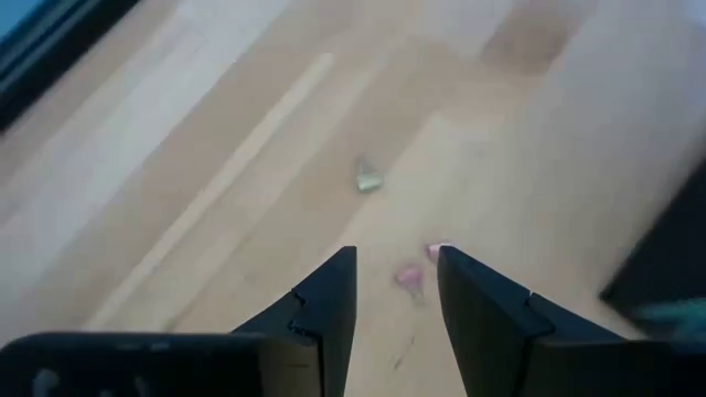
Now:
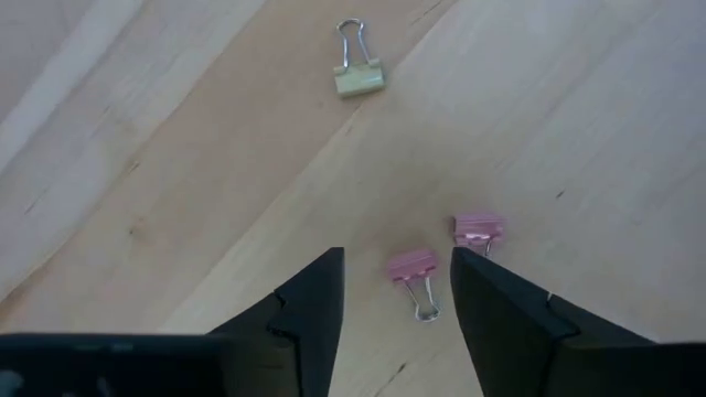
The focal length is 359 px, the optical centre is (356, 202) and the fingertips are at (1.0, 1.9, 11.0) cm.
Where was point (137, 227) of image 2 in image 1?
[248, 274]
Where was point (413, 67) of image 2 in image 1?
[394, 174]
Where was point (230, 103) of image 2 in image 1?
[302, 198]
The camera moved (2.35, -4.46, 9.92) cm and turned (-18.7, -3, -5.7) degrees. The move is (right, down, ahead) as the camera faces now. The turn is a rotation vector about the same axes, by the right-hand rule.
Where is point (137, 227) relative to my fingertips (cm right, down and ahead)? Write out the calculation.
Match in image 1: (248, 274)
Lens distortion: small
Corrected for the turn = (248, 274) rotated by (18.7, 3, 5.7) degrees = (268, 146)
Disparity in x = 268 - 137 = 131 px
Pixels from centre = 268 - 356 = -88 px
Depth = (focal length * move right - pixels from centre * move ahead) / disparity = (359 * 2.35 - (-88) * 9.92) / 131 = (843.65 - (-872.96)) / 131 = 1716.61 / 131 = 13.1 cm
Right of the camera = (x - centre x) * depth / focal length = (137 - 356) * 13.1 / 359 = -8.0 cm
Down from the camera = (y - centre y) * depth / focal length = (227 - 202) * 13.1 / 359 = 0.9 cm
Offset = (right, down, depth) - fingertips = (-8.0, 0.9, 13.1) - (1.0, 1.9, 11.0) = (-9.0, -1.0, 2.1) cm
Between the fingers? no
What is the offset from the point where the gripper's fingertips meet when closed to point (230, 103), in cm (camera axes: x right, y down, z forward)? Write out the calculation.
Match in image 1: (302, 198)
Lens distortion: small
Corrected for the turn = (302, 198) rotated by (18.7, 3, 5.7) degrees = (325, 72)
Disparity in x = 325 - 230 = 95 px
Pixels from centre = 325 - 356 = -31 px
Depth = (focal length * move right - pixels from centre * move ahead) / disparity = (359 * 2.35 - (-31) * 9.92) / 95 = (843.65 - (-307.52)) / 95 = 1151.17 / 95 = 12.1 cm
Right of the camera = (x - centre x) * depth / focal length = (230 - 356) * 12.1 / 359 = -4.2 cm
Down from the camera = (y - centre y) * depth / focal length = (103 - 202) * 12.1 / 359 = -3.3 cm
Offset = (right, down, depth) - fingertips = (-4.2, -3.3, 12.1) - (1.0, 1.9, 11.0) = (-5.2, -5.2, 1.1) cm
Between the fingers? no
